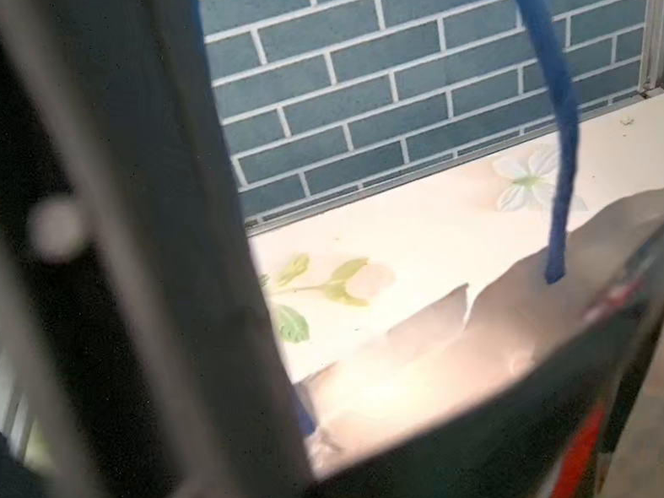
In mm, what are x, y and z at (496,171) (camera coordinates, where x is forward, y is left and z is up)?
(562, -172, 74)

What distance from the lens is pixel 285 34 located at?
53.4 centimetres

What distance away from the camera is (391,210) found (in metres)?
0.58

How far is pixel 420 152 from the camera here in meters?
0.64

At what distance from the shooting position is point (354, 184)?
0.65m

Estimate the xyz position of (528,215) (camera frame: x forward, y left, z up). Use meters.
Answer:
(0.521, -0.190, 0.030)

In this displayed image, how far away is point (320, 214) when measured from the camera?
1.977 ft

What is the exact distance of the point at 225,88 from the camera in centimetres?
55.6

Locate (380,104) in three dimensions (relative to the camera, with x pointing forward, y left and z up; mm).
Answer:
(595, -55, 144)

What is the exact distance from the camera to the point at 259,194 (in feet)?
2.07

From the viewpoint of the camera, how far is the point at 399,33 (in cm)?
55.4

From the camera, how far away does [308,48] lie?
547 millimetres
